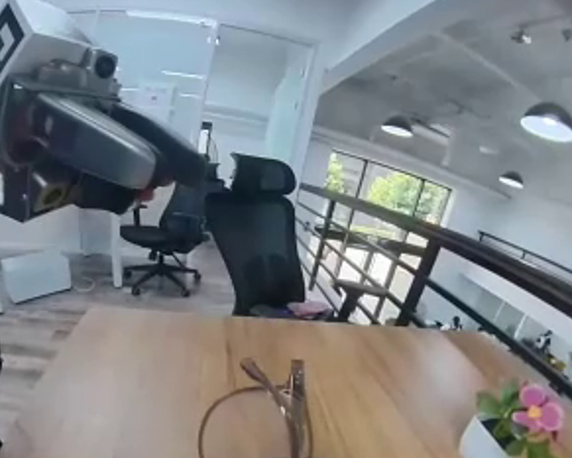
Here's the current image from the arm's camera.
**How far is the point at (164, 91) from me, looking through this camera?
[A] 58.4 inches [B] 110.0 inches**
B

**For this image, determine the depth of the point at (543, 315).
[A] 718.8 inches [B] 354.6 inches [C] 174.9 inches**
C

**Depth of the point at (36, 413) from the viewer?
[A] 1.8 inches [B] 3.2 inches [C] 9.7 inches [D] 5.6 inches**
C

**Of the two, the point at (83, 79) and the point at (91, 333), which one is farther back?
[A] the point at (91, 333) [B] the point at (83, 79)**
A

**the point at (230, 358) or the point at (144, 287) nearer to camera
[A] the point at (144, 287) [B] the point at (230, 358)**
B

**need distance the point at (36, 413) to the point at (543, 315)
[A] 521.4 inches [B] 268.1 inches**
B

